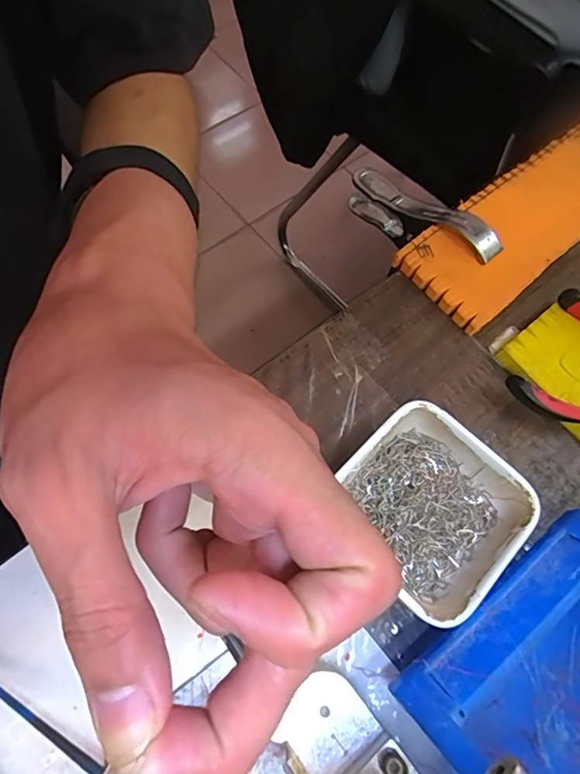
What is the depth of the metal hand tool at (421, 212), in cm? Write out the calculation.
Edge pixels: (354, 172), (501, 251)
Real size across the view ~ 11.4 cm
Size in the image = sqrt((501 - 354)**2 + (251 - 172)**2) = 167 px
Focal length ~ 490 px
Distance = focal length * real size / size in the image = 490 * 11.4 / 167 = 33.4 cm
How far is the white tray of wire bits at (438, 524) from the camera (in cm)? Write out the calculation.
Edge pixels: (359, 447), (501, 575)
Real size across the view ~ 9.3 cm
Size in the image = sqrt((501 - 359)**2 + (575 - 447)**2) = 191 px
Distance = focal length * real size / size in the image = 490 * 9.3 / 191 = 23.9 cm
